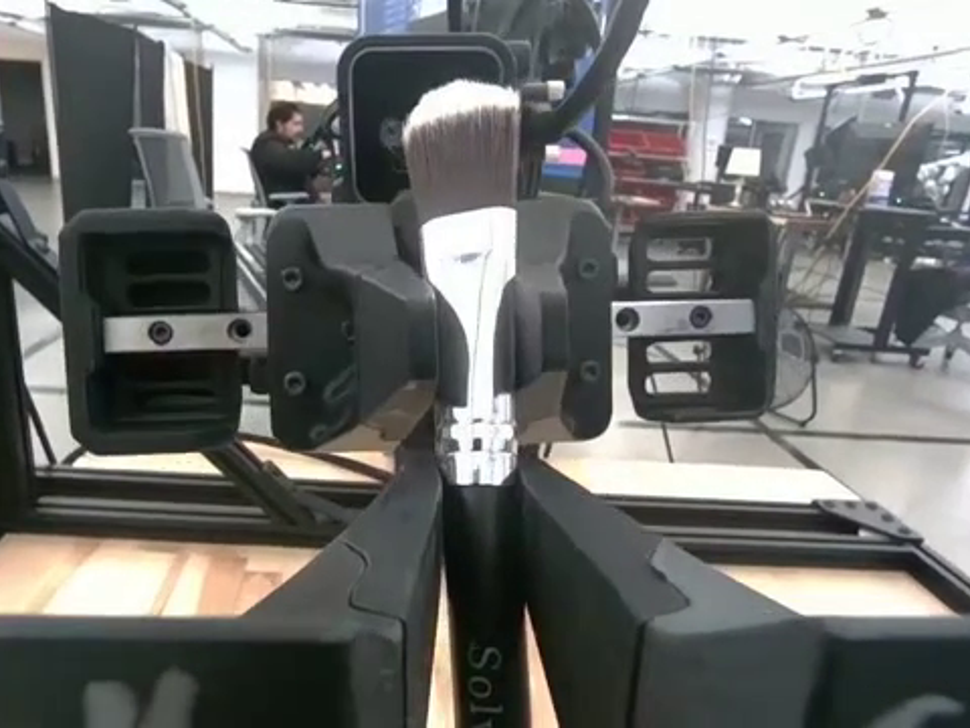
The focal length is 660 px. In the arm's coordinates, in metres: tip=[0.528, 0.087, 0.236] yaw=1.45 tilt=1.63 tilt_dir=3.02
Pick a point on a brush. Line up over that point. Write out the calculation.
Brush: pixel (465, 263)
Where the gripper would land: (478, 478)
Error right in the image: about -0.006 m
Error up in the image: about 0.009 m
Image right, in the arm's axes = (cos(yaw), sin(yaw)) = (cos(1.45), sin(1.45)) = (0.121, 0.993)
Image up, in the arm's axes = (-sin(yaw), cos(yaw)) = (-0.993, 0.121)
Move = error right * image right + error up * image up = -0.006 * (0.121, 0.993) + 0.009 * (-0.993, 0.121) = (-0.010, -0.005) m
Goal = tip + move = (0.528, 0.087) + (-0.010, -0.005) = (0.518, 0.082) m
Distance to move = sqrt((-0.010)^2 + (-0.005)^2) = 0.011 m
Already lined up (within 0.02 m)? 0.011 < 0.02, so yes
